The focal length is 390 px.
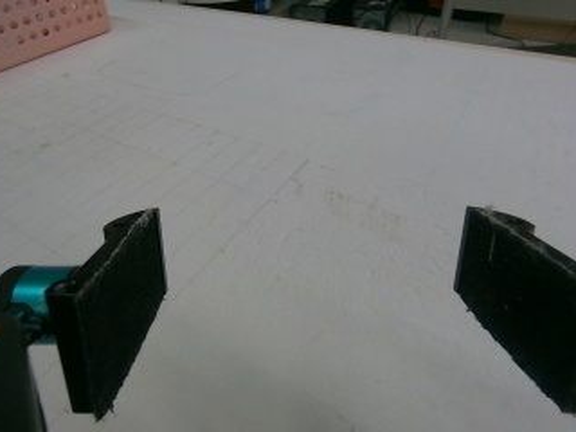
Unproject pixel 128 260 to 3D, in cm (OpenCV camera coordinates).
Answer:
(-3.3, 0.9, 8.0)

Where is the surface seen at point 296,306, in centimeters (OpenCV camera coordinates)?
(0.3, 4.1, 17.8)

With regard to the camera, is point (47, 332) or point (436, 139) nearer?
point (47, 332)

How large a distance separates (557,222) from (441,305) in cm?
9.3

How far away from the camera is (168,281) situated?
0.189 meters

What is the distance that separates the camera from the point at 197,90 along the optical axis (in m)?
0.352

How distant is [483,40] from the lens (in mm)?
2137

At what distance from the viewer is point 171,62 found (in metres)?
0.407

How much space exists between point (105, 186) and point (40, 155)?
73mm

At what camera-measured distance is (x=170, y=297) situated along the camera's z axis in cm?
18.2

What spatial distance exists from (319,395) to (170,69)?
353mm

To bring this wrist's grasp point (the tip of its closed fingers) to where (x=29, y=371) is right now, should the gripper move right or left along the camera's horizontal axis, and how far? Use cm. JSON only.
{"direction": "left", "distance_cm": 3.7}

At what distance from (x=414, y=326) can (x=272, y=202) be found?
0.345 feet

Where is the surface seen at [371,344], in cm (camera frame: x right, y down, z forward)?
(3.5, 5.3, 16.4)

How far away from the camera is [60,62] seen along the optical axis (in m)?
0.416

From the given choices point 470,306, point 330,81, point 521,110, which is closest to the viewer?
point 470,306

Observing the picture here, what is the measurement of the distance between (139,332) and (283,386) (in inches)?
3.36

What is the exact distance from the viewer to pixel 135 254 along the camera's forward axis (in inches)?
3.28

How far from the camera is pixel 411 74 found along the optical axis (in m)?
0.366

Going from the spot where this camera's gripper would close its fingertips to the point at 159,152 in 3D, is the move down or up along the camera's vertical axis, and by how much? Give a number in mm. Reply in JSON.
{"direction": "up", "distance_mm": 52}

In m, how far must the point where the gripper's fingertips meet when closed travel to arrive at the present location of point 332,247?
0.095

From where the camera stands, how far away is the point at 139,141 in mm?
288

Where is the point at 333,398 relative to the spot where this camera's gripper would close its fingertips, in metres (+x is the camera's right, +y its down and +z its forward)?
(0.014, 0.062, 0.035)

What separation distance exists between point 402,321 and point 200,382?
0.089m

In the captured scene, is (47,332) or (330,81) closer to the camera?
(47,332)

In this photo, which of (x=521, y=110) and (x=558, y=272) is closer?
(x=558, y=272)

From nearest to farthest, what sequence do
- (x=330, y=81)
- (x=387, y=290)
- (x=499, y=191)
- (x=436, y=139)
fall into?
(x=387, y=290)
(x=499, y=191)
(x=436, y=139)
(x=330, y=81)
